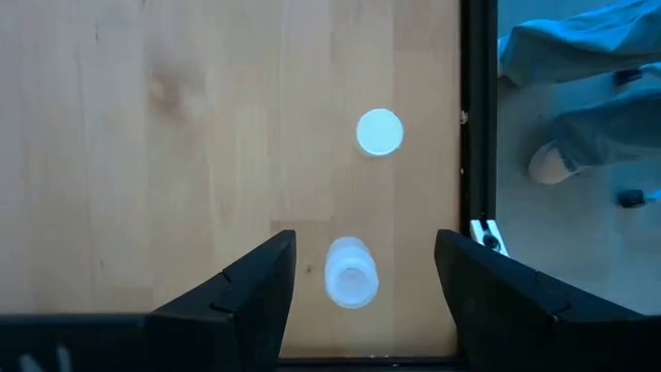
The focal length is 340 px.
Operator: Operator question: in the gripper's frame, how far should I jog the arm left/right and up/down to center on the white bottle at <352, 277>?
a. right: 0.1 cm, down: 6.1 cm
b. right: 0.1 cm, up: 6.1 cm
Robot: a.
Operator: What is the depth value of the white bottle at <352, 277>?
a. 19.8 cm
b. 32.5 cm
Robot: a.
